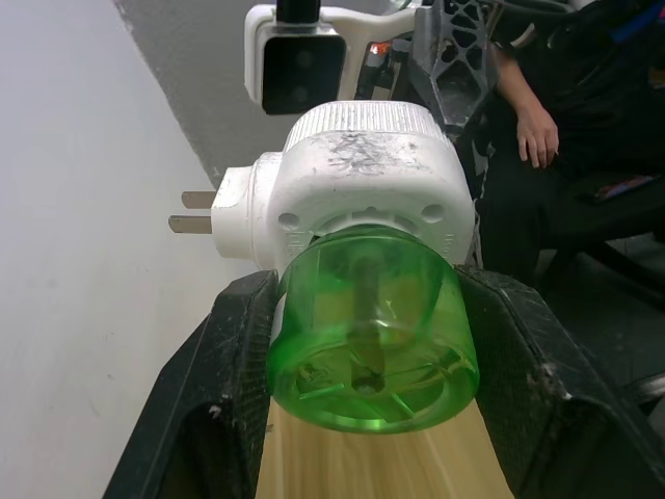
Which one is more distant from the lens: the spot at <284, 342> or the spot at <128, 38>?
The spot at <128, 38> is deeper.

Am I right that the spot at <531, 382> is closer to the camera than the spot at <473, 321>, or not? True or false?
true

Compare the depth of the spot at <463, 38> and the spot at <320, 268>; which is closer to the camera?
It's the spot at <320, 268>.

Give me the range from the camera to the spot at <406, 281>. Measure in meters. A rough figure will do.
0.08 metres, roughly.

